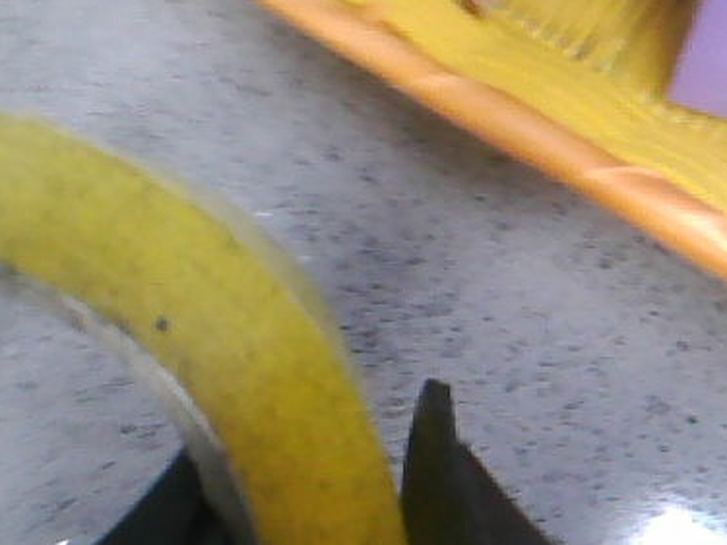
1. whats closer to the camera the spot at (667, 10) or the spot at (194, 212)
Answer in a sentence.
The spot at (194, 212) is in front.
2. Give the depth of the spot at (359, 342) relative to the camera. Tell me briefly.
About 26 centimeters.
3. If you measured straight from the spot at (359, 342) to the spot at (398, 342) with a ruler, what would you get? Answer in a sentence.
They're about 1 centimeter apart.
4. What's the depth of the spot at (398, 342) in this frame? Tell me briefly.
26 centimeters or so.
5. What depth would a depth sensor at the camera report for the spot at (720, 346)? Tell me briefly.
Depth: 25 centimeters.
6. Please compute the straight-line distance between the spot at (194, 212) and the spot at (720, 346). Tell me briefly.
Just about 19 centimeters.
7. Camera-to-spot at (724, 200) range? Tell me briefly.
19 centimeters.
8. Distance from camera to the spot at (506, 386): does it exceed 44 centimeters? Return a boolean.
False
